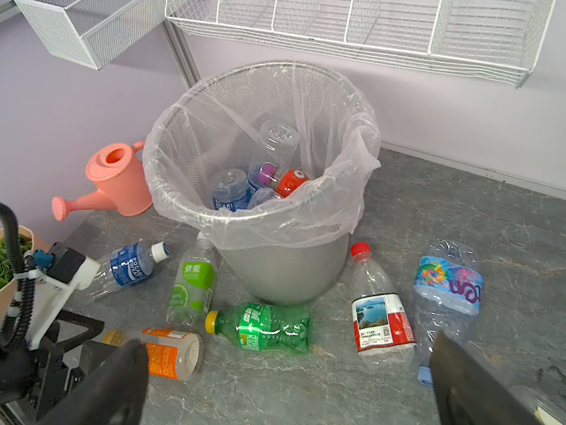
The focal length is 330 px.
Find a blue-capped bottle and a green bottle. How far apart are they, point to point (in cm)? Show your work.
Blue-capped bottle: at (128, 267), depth ≈ 57.5 cm
Green bottle: at (259, 326), depth ≈ 47.5 cm
Gap across the image ≈ 24.2 cm
Depth gap = 57.5 - 47.5 = 10.0 cm
Straight-line distance = sqrt(gap across the image^2 + depth gap^2) = sqrt(24.2^2 + 10.0^2) = 26.2 cm
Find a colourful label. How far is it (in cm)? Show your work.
Position in the image: (383, 328)
Opposite edges: (354, 325), (406, 317)
Span in pixels = sqrt((406 - 354)^2 + (325 - 317)^2) = 53 px
True span ≈ 7.6 cm
Depth = focal length * true span / span in pixels = 330 * 7.6 / 53 = 47.3 cm
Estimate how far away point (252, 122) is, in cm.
53.8
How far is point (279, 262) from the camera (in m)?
0.415
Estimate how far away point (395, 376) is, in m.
0.461
